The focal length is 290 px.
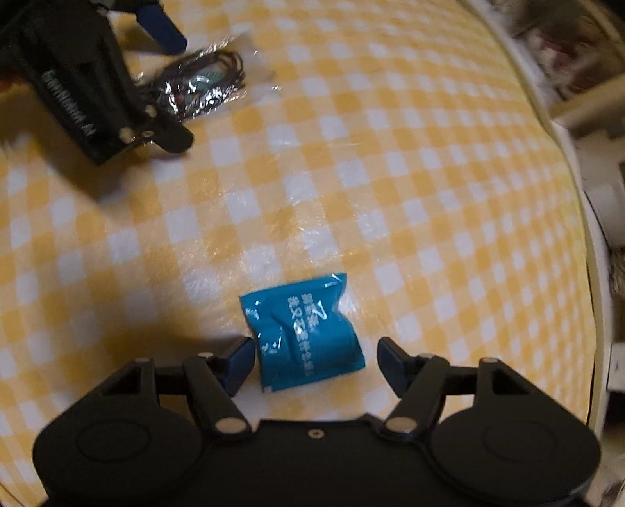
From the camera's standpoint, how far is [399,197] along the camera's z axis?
0.674ft

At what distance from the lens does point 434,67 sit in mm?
236

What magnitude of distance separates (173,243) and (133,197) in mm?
42

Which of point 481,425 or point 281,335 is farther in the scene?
point 281,335

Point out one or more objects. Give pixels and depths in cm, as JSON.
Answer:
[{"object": "blue tissue packet", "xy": [307, 332], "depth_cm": 16.9}]

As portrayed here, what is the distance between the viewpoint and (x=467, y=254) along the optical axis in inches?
8.76

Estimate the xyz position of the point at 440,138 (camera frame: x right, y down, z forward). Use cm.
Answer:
(11.0, -11.9, 22.6)

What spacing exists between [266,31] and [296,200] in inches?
6.38

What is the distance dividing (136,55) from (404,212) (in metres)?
0.250

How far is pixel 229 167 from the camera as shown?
172mm

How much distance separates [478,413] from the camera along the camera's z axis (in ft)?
0.180

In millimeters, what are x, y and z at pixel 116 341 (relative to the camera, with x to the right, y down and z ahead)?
(-120, 42, 139)

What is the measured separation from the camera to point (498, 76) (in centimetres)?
28.0

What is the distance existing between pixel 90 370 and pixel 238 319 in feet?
0.343

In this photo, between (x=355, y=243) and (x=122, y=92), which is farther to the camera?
(x=355, y=243)

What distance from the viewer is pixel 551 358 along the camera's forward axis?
0.256m

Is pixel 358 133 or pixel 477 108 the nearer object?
pixel 358 133

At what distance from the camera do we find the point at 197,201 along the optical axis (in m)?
0.164
